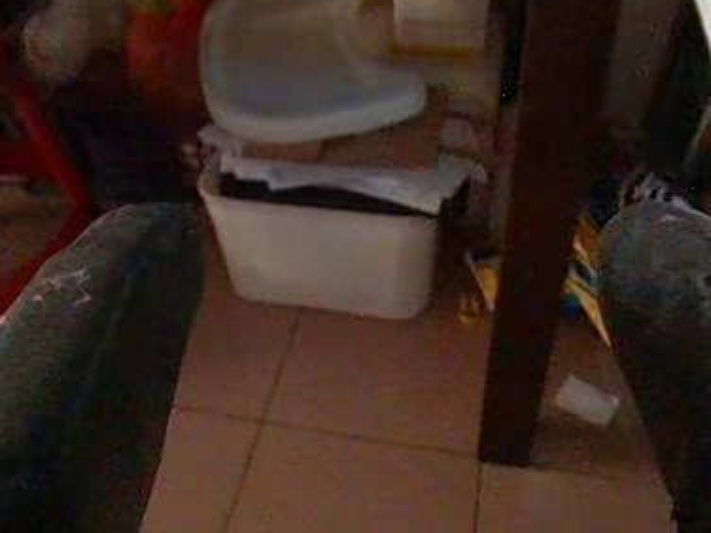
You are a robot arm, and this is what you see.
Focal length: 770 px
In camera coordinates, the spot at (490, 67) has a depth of 97.1 cm.
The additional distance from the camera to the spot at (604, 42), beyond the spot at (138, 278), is 42.4 cm.
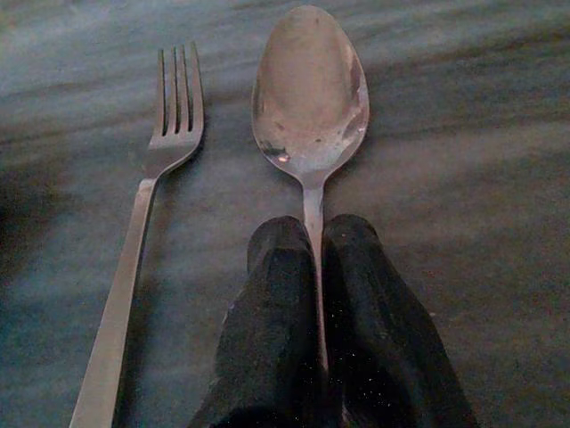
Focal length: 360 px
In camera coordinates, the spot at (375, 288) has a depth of 7.0 cm.
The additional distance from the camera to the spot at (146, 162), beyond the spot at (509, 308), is 4.8 cm.
